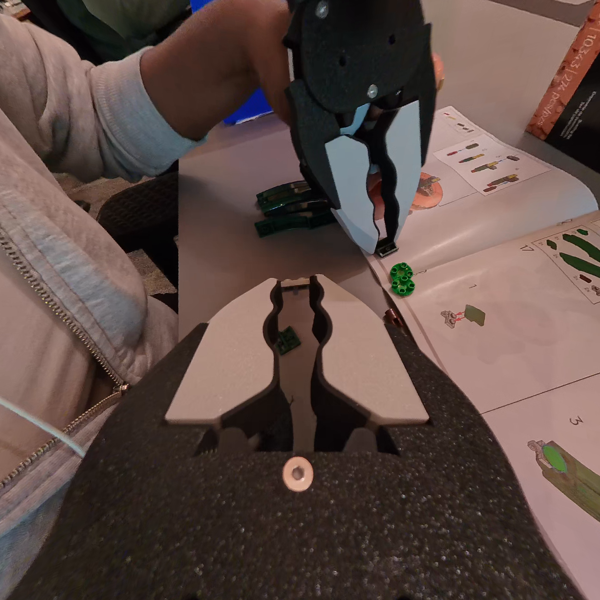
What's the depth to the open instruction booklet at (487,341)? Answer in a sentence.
The depth is 16.1 centimetres.
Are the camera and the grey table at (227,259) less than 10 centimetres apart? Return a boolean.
False
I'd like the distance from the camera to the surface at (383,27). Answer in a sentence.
It's roughly 12.8 centimetres from the lens.
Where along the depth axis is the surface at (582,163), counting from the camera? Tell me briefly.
21.8 centimetres or so.
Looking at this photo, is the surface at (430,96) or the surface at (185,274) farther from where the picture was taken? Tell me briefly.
The surface at (185,274), by depth.
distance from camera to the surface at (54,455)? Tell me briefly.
Roughly 13.2 centimetres.
